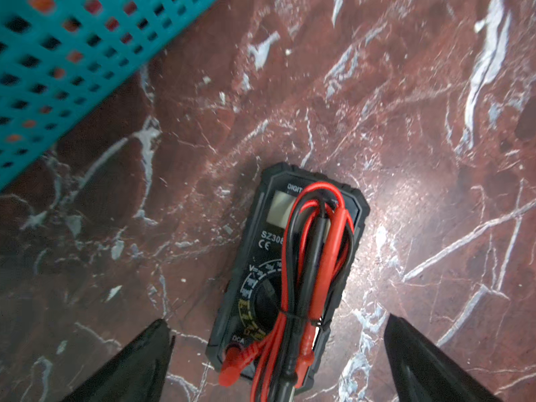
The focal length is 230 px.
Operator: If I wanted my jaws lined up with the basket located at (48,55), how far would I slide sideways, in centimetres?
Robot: 9.5 left
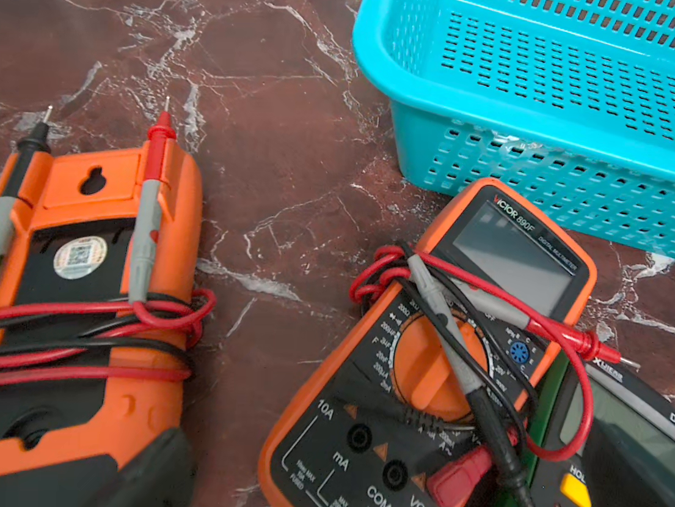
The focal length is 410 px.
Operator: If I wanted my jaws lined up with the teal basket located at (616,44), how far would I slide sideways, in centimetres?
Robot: 20.3 right
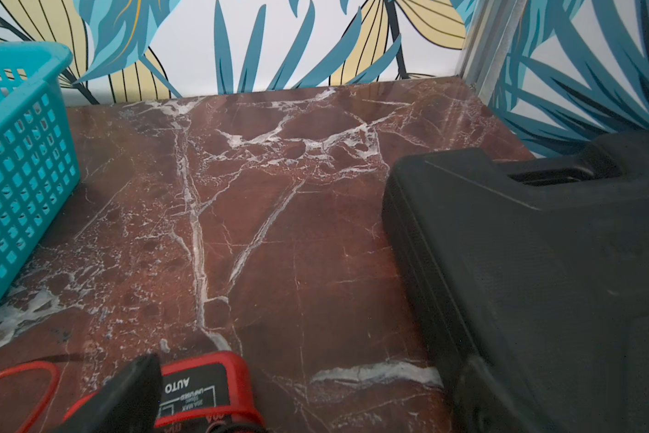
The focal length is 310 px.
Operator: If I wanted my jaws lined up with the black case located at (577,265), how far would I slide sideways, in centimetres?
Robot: 13.7 right
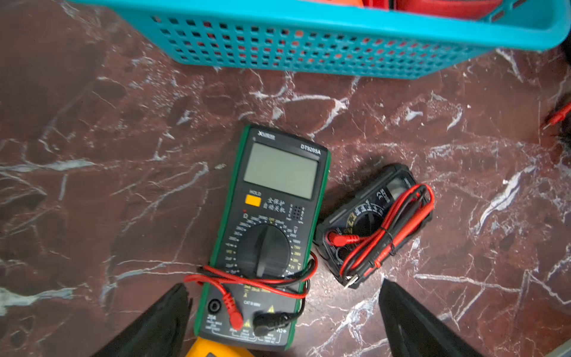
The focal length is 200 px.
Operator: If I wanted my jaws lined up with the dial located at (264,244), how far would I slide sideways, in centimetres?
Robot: 1.7 left
